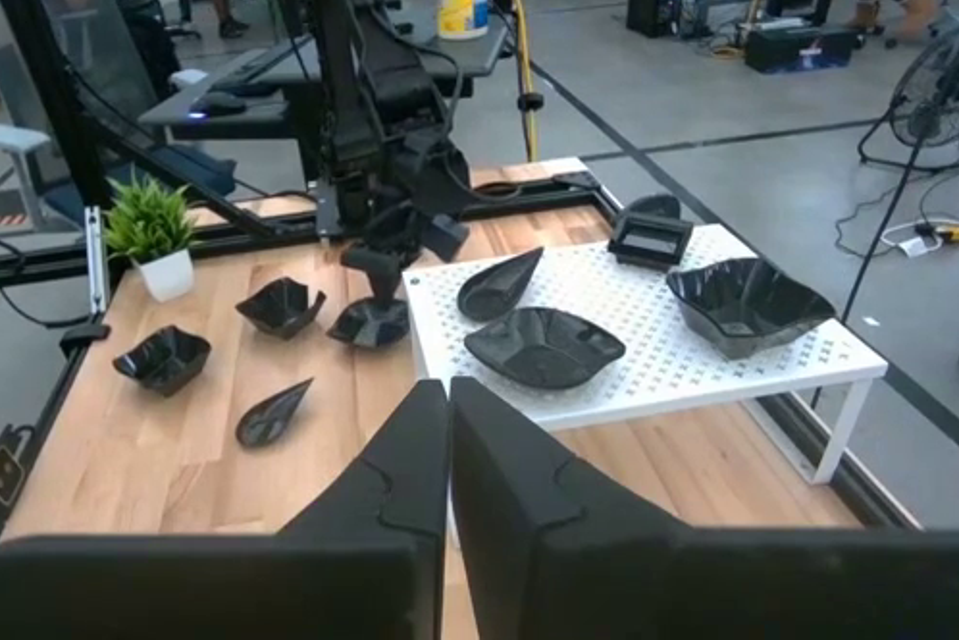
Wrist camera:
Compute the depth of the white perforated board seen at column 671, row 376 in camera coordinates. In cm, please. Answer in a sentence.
From the viewpoint of this photo, the white perforated board seen at column 671, row 376 is 44.6 cm away.
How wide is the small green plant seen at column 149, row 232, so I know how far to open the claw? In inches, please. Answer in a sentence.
The physical width of the small green plant seen at column 149, row 232 comes out to 4.1 in.
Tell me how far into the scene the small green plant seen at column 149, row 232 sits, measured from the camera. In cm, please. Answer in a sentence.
The camera sees the small green plant seen at column 149, row 232 at a depth of 78.7 cm.
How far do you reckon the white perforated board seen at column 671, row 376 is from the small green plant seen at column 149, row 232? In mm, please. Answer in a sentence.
The Euclidean distance from the white perforated board seen at column 671, row 376 to the small green plant seen at column 149, row 232 measures 624 mm.
